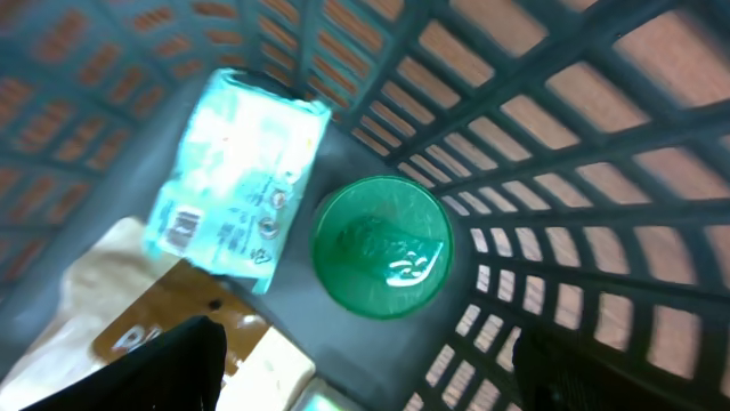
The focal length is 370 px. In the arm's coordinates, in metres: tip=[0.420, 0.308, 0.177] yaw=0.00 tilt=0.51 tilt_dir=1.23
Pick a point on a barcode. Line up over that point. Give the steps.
Barcode: at (180, 230)
Spot straight below the gripper: (334, 285)
Gap right in the image ≈ -0.083 m
Gap up in the image ≈ 0.022 m
Image right, in the arm's axes = (cos(yaw), sin(yaw)) = (cos(0.00), sin(0.00)) = (1.000, 0.000)
Image up, in the arm's axes = (-sin(yaw), cos(yaw)) = (0.000, 1.000)
Move = gap right × image right + gap up × image up = -0.083 × (1.000, 0.000) + 0.022 × (0.000, 1.000) = (-0.083, 0.022) m
Goal = tip + move = (0.420, 0.308) + (-0.083, 0.022) = (0.337, 0.330) m
Distance to move = √((-0.083)² + 0.022²) = 0.086 m
Lined up before the move (within 0.02 m)? 0.086 ≥ 0.02, so no
